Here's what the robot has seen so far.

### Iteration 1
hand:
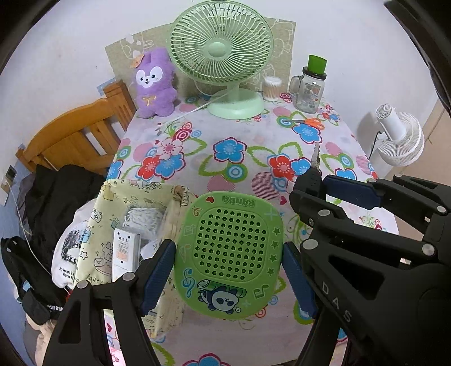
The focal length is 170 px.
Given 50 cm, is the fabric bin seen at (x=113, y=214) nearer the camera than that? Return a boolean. true

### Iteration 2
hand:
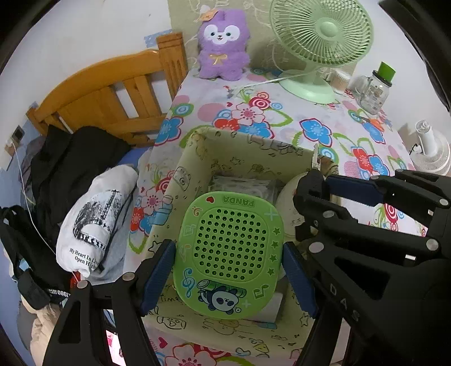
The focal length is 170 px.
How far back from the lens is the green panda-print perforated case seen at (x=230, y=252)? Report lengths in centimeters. 11.2
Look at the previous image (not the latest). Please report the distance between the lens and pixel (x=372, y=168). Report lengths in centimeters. 34.5
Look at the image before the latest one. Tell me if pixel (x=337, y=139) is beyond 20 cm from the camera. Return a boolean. true

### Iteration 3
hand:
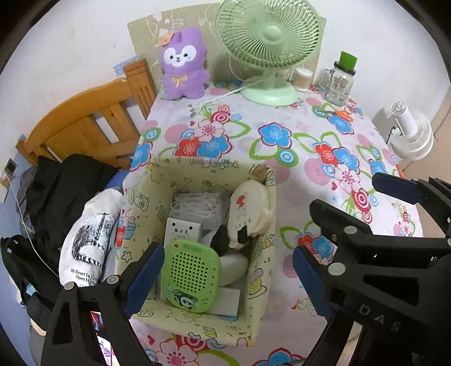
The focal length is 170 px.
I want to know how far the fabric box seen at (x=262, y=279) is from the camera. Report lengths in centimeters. 14.5

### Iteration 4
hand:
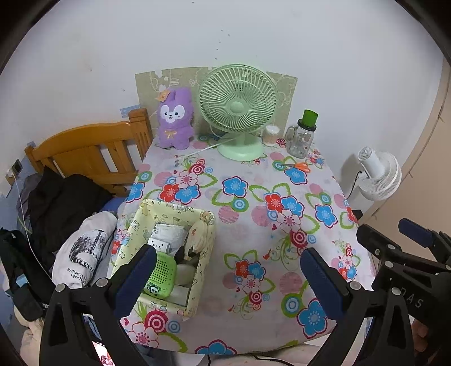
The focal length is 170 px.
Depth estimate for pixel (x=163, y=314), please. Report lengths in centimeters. 27.8
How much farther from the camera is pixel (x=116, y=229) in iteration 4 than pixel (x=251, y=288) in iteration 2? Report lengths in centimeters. 49.3

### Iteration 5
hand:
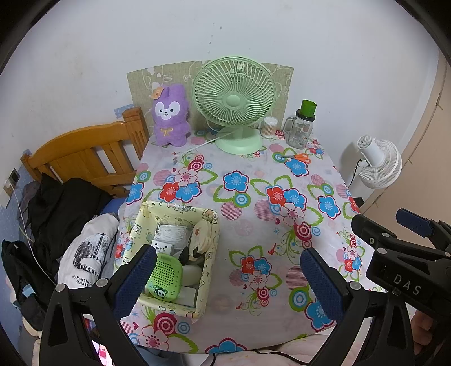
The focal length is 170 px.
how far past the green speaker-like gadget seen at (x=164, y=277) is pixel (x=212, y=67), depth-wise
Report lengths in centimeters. 4.3
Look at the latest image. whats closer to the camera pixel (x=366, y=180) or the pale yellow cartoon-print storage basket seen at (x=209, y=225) pale yellow cartoon-print storage basket seen at (x=209, y=225)
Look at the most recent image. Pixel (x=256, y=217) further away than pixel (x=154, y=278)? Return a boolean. true
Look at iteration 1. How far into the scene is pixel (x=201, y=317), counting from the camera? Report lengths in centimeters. 22.1
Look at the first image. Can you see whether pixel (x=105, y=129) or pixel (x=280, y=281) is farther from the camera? pixel (x=105, y=129)
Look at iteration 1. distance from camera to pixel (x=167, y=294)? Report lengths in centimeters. 16.1
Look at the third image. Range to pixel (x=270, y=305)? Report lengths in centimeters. 20.9
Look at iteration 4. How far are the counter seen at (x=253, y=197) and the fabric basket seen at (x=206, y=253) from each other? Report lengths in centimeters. 25.0
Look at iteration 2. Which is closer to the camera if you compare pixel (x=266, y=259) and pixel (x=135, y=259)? pixel (x=266, y=259)
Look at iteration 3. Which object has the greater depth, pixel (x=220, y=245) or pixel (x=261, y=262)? pixel (x=220, y=245)
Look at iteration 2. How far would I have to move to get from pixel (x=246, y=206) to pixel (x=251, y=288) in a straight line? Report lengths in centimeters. 5.8
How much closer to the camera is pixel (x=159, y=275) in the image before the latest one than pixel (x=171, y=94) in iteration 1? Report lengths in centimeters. 15.2
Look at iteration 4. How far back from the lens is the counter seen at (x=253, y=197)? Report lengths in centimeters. 48.7
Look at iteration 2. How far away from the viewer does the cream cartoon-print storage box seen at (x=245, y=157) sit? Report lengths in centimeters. 19.3
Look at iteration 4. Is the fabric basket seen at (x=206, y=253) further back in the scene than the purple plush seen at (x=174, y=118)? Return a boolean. false
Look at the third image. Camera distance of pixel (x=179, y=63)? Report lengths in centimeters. 34.4
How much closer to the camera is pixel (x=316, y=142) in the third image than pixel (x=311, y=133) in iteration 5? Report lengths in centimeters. 36.0
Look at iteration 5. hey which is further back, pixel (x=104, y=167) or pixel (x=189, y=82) pixel (x=104, y=167)
